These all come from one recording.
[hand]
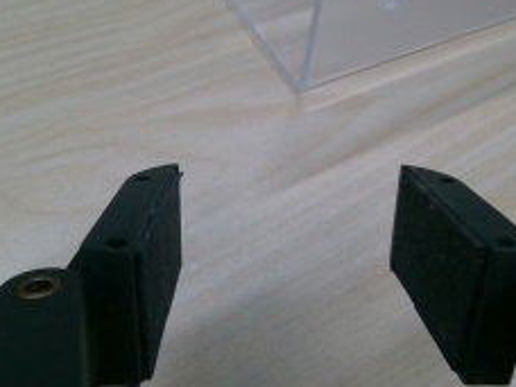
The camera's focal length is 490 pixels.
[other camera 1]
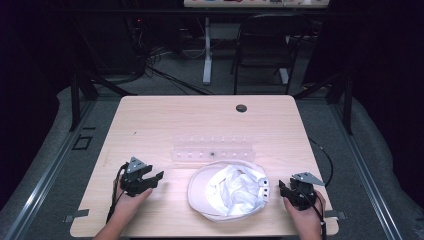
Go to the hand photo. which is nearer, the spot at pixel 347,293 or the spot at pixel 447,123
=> The spot at pixel 347,293
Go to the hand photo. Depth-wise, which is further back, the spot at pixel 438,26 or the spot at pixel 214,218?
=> The spot at pixel 438,26
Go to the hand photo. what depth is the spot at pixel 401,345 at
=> Approximately 134 mm
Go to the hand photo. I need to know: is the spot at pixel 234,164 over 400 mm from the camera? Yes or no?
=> No
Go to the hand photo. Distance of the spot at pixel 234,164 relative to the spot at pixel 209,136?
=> Approximately 14 mm
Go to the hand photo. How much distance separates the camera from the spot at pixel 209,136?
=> Approximately 170 mm
